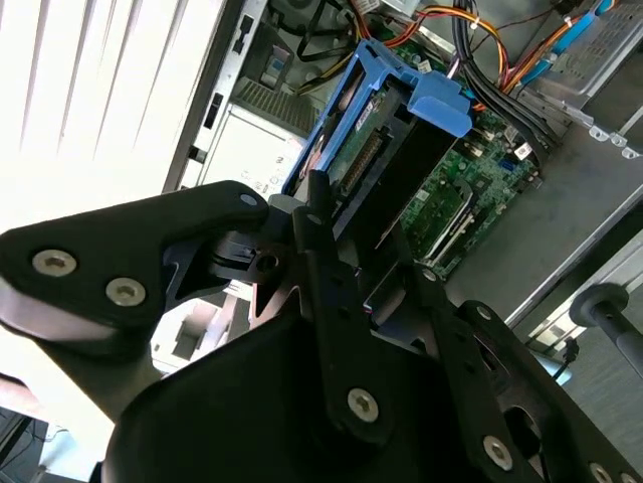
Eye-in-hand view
<question>Of the two, the surface at [165, 92] and the surface at [301, 464], which is closest to the camera?</question>
<answer>the surface at [301, 464]</answer>
<question>the camera and the surface at [171, 281] more than 0.2 m apart? (yes/no)</question>
<answer>no</answer>
<question>For this image, determine the depth of the surface at [249, 239].</question>
<answer>about 0.109 m</answer>
